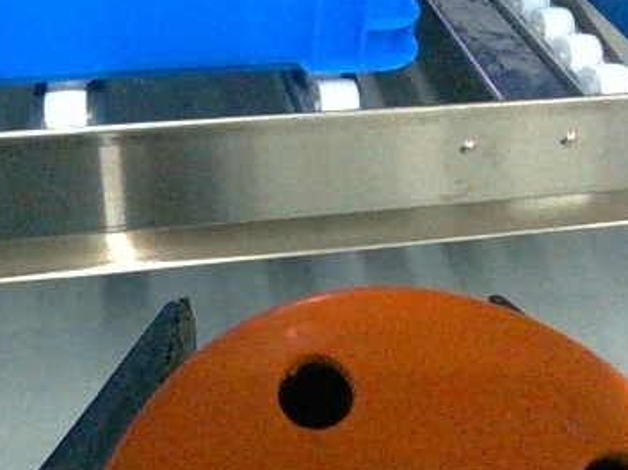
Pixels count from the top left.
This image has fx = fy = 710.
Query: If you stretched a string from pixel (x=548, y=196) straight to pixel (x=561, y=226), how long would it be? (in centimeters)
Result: 2.6 cm
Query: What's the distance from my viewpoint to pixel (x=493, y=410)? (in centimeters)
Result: 7.4 cm
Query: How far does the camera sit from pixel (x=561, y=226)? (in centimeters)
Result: 43.2 cm
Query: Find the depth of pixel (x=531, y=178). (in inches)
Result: 15.5 in
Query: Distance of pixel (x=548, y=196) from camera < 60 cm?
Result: yep
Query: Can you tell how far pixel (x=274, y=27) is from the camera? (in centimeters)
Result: 36.4 cm
